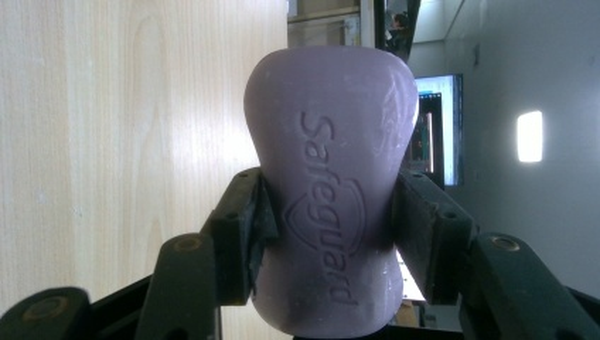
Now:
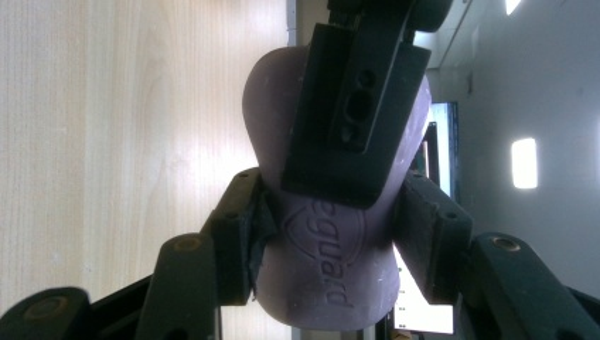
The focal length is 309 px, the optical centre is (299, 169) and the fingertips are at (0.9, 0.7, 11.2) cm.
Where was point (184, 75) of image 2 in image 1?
[175, 20]
